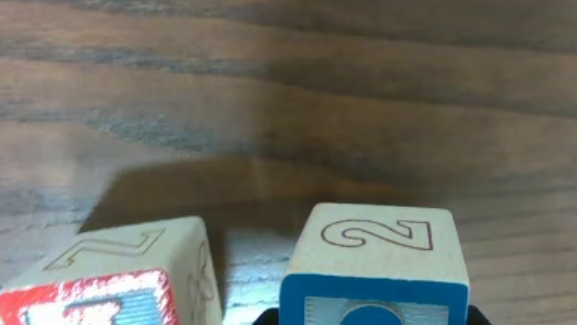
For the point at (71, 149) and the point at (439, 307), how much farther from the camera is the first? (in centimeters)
4.2 centimetres

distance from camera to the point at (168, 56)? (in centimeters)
11.2 centimetres

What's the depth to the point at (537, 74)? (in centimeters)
10.9 centimetres

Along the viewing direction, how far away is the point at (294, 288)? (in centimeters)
7.9 centimetres

